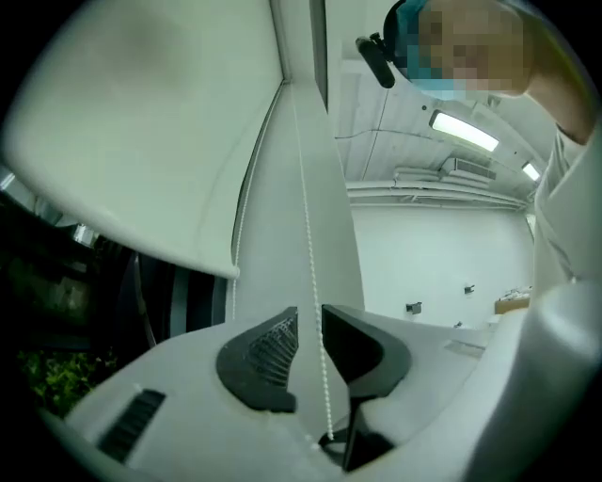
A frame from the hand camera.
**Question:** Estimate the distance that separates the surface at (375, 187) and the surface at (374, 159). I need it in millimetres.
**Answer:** I'd say 391 millimetres.

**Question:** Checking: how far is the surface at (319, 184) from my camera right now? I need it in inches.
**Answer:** Roughly 11.0 inches from the viewpoint.

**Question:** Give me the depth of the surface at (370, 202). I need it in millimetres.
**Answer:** That's 1834 millimetres.

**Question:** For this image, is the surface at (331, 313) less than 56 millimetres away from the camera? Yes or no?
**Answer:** no

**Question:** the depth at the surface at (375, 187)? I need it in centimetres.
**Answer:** The depth is 158.3 centimetres.

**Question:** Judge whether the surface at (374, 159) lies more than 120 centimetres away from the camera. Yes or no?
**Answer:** yes

